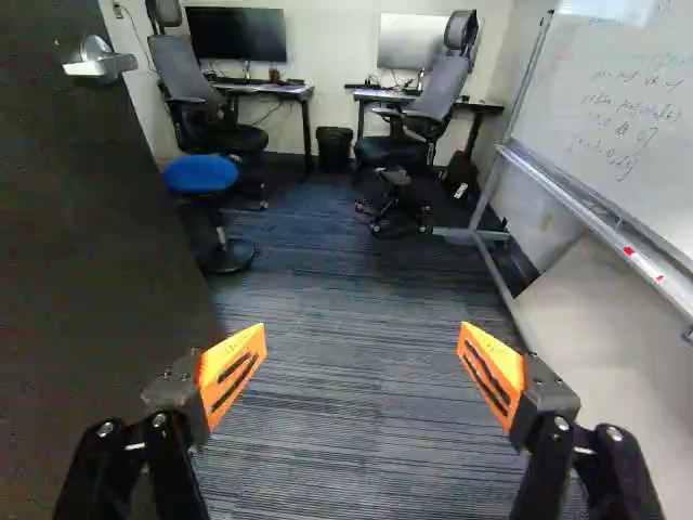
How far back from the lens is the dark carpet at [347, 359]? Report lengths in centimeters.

Somewhere near 111.4 centimeters.

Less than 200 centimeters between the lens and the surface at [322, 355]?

Yes

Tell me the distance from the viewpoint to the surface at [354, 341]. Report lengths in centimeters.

Estimated at 118.4 centimeters.

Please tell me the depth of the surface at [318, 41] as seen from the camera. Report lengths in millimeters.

Roughly 2284 millimeters from the viewpoint.

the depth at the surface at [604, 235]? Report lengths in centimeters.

Depth: 71.2 centimeters.

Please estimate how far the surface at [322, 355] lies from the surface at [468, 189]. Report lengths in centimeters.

I'd say 207.6 centimeters.

